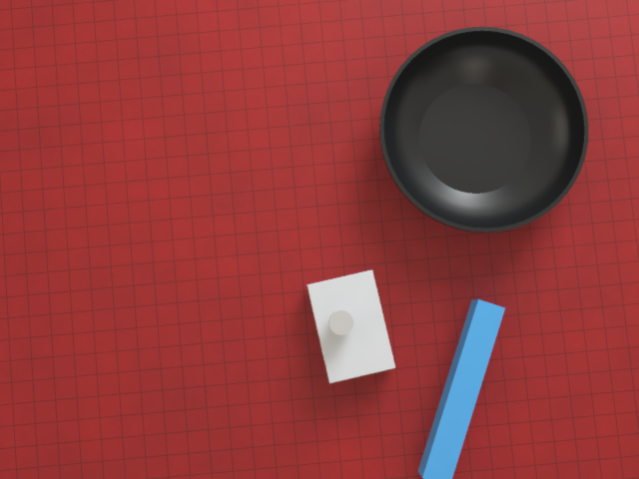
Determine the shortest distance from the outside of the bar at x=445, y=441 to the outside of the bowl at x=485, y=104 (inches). 1.9
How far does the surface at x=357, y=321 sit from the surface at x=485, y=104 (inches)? 7.4
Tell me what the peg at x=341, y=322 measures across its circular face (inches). 0.7
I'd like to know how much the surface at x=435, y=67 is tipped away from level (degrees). 38
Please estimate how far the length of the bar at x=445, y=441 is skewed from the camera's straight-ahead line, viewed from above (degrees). 17
